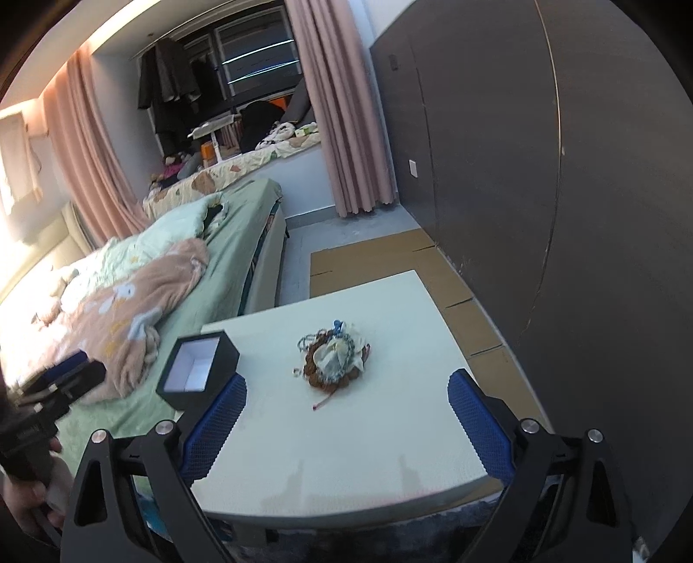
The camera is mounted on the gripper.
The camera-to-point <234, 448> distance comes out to 0.29m.
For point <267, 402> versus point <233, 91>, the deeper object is point <233, 91>.
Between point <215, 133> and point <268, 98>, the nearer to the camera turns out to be point <215, 133>.
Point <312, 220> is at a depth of 1.93m.
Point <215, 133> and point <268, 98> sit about 0.83m from each other.
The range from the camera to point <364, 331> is 0.41m.
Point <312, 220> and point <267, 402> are 1.75m apart.
